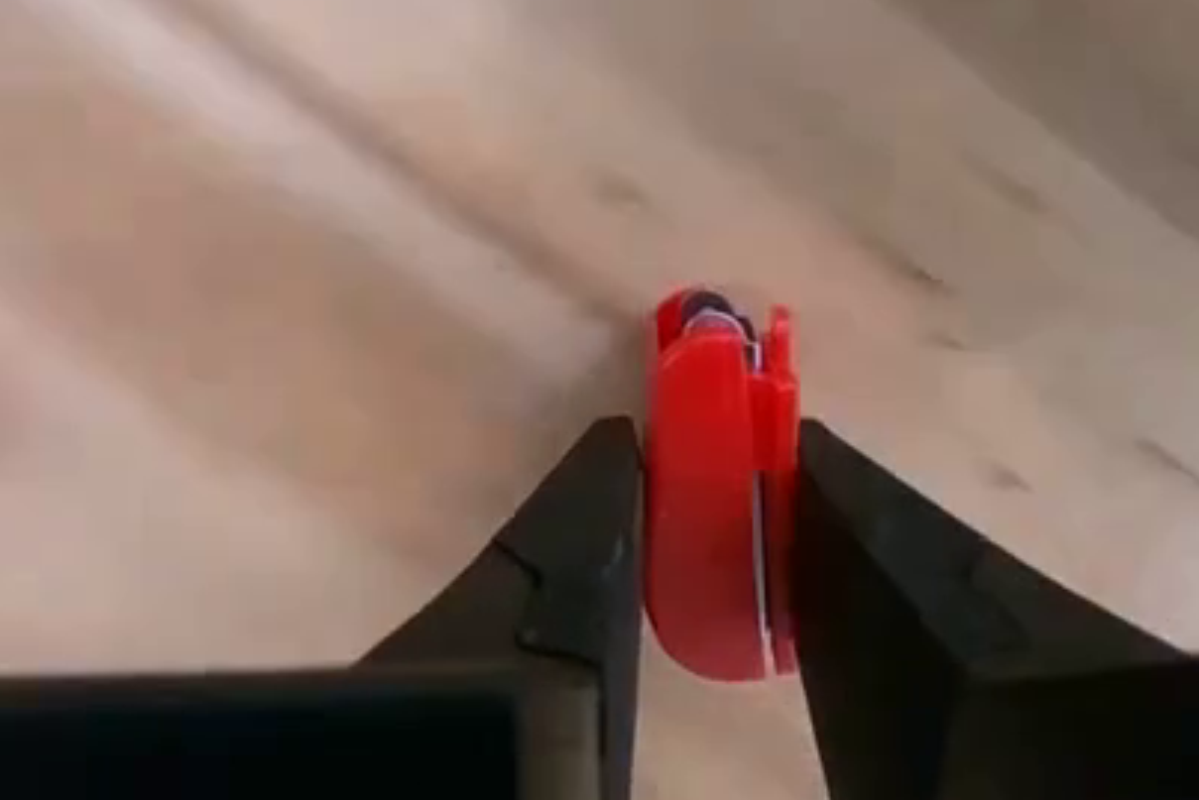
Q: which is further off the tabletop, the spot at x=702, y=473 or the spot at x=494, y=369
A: the spot at x=702, y=473
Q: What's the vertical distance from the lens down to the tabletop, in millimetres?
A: 110 mm
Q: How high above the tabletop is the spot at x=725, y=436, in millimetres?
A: 25 mm
